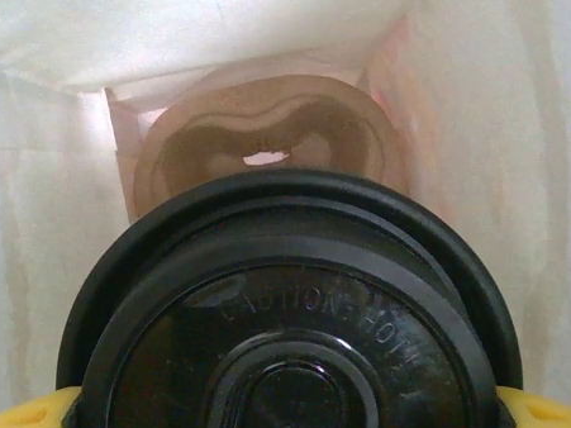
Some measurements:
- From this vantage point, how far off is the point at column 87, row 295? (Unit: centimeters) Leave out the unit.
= 9
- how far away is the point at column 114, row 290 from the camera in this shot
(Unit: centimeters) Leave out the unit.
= 9
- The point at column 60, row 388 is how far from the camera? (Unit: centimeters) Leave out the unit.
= 9
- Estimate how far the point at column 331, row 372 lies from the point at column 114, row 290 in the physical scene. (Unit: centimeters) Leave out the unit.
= 4
